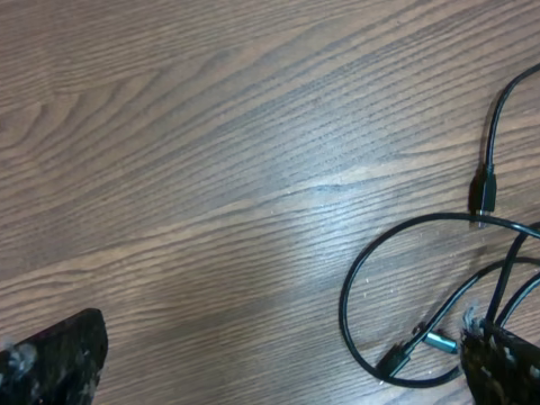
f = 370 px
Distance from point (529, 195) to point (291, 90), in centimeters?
20 centimeters.
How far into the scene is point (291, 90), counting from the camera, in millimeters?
286 millimeters.
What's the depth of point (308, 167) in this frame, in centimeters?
28 centimeters.
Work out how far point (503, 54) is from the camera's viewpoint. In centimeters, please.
28 centimeters.
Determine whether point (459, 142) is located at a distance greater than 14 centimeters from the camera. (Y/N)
Y.
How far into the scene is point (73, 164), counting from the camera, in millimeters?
286 millimeters.
